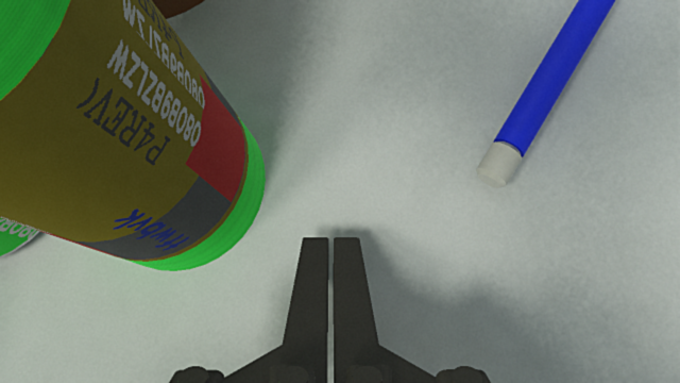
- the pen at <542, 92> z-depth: 0.134 metres
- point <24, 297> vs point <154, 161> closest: point <154, 161>
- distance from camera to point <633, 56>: 0.141 metres
